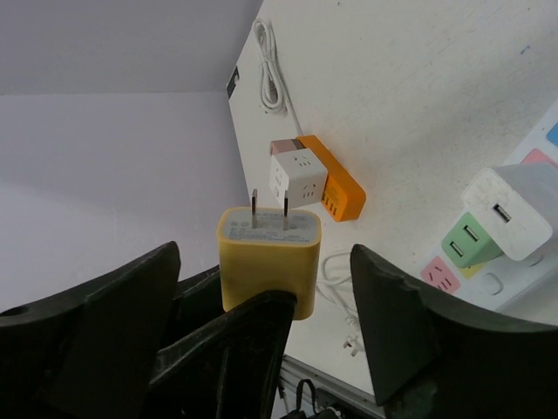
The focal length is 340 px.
Q1. Relative to the hand, does the orange-edged power strip at [343, 198] fall on the left or right?
A1. Right

Q2. In the photo, does the green USB charger at [467, 244] appear to the left of the hand? True or false?
A2. False

Q3. What is the remaining forward travel for the fingers to reach the orange-edged power strip at [343, 198]?
A3. About 21.5 cm

Q4. am i left of the white power strip at [491, 285]
True or false?
A4. True

Q5. From the wrist camera view, how far is the yellow plug at [268, 244] from the fingertips?
A5. About 1.6 cm

Q6. In order to align with the bigger white plug at [512, 200], should the arm translate left or right?
A6. Right

Q7. how much further does the gripper need to advance to be level with the white power strip at [491, 285]
A7. About 4.7 cm

Q8. How far must you still advance to be level with the bigger white plug at [512, 200]?
A8. About 4.8 cm

